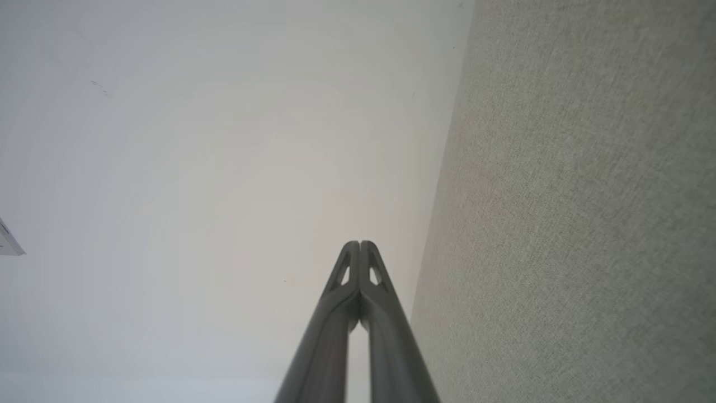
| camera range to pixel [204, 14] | 454 mm |
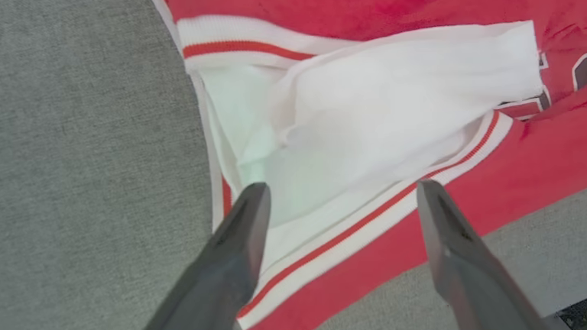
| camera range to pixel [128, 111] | 174 mm |
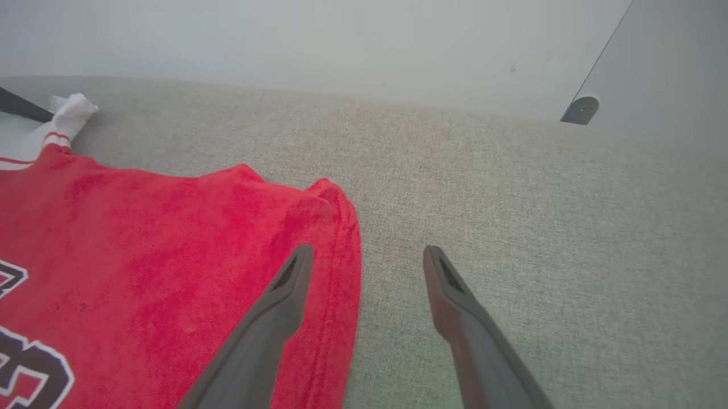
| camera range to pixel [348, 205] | 193 mm |
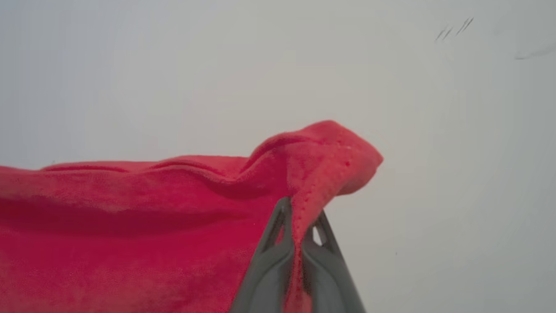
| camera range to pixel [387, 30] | 351 mm |
